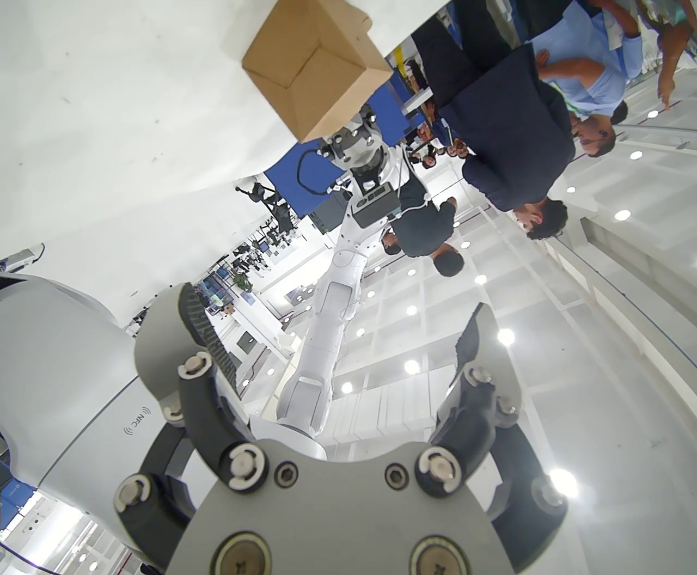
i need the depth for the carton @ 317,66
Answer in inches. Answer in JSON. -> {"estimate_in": 7.9}
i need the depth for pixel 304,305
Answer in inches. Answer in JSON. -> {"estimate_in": 336.1}
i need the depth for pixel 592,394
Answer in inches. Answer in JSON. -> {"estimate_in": 151.2}
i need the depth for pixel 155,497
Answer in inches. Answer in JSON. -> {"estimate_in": 2.4}
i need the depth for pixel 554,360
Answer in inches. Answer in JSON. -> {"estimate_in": 175.8}
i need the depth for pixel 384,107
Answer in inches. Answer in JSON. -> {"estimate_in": 37.0}
